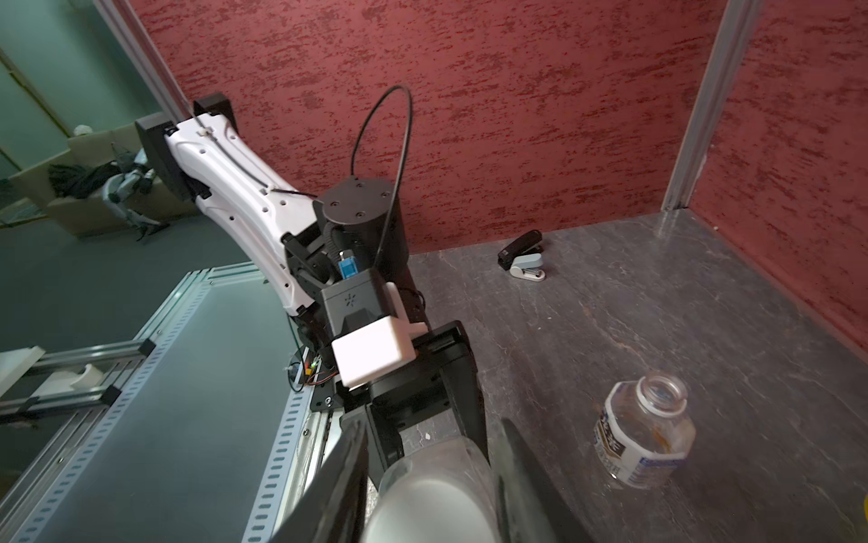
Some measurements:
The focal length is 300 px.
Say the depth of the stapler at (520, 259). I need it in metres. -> About 0.619 metres.
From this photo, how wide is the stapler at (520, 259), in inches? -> About 3.4 inches, judging by the image.
